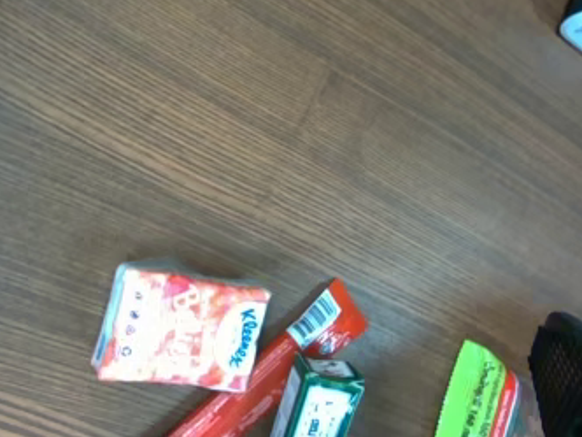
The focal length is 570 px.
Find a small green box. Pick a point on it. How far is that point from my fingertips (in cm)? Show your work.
Where the fingertips would meet: pixel (247, 345), depth ≈ 9.5 cm
Small green box: pixel (325, 388), depth ≈ 28.0 cm
Ahead = object depth - fingertip depth = 28.0 - 9.5 = 18.5 cm
Right of the fingertips ≈ 3.6 cm
Down from the fingertips ≈ 8.7 cm
Total distance = √(ahead² + right² + down²) = √(18.5² + 3.6² + 8.7²) = 20.8 cm
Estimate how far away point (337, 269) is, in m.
0.323
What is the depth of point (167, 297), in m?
0.255
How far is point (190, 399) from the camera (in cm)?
29.3
